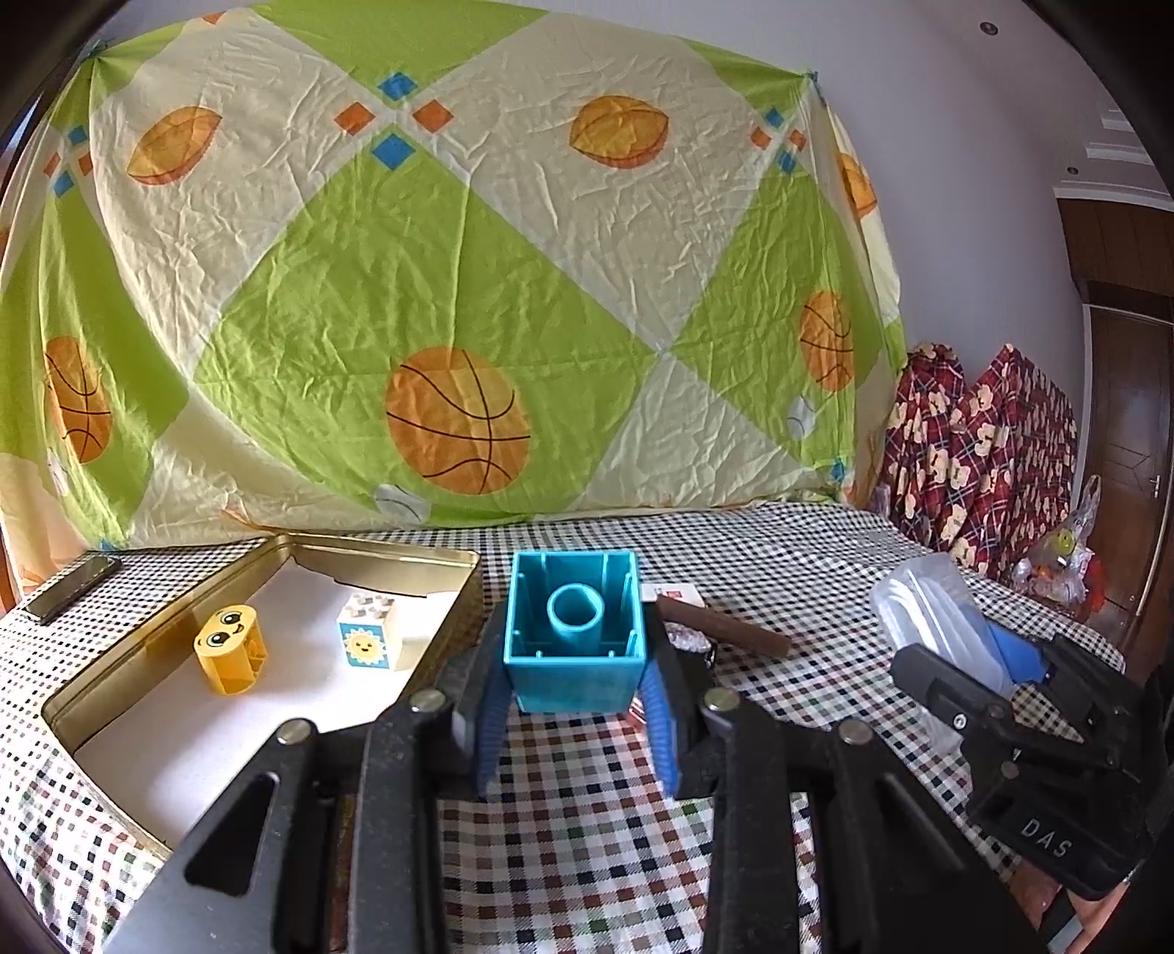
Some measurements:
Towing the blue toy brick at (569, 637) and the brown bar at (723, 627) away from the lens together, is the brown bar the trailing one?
no
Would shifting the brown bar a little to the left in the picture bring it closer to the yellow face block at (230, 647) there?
yes
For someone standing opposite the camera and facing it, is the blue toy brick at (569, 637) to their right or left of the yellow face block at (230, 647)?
left
